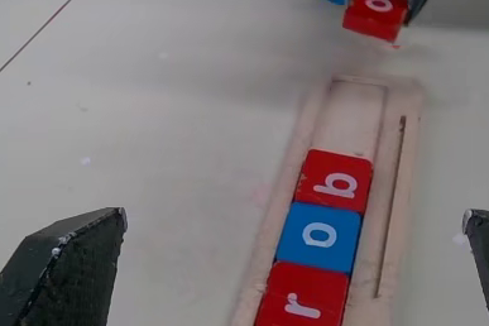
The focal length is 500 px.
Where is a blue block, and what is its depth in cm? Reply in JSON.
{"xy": [319, 236], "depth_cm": 20.3}
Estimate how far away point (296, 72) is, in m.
0.269
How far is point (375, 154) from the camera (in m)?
0.231
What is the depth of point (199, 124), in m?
0.250
